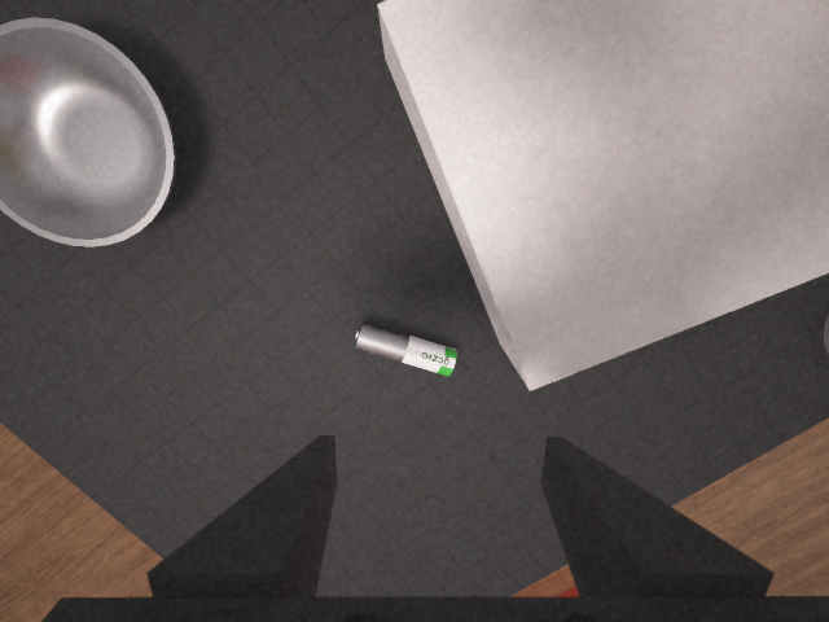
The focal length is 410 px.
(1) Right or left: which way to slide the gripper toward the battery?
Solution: Left
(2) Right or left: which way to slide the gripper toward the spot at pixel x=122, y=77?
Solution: Left
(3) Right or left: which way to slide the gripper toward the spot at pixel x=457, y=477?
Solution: Right
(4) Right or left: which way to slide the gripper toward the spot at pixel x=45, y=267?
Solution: Left
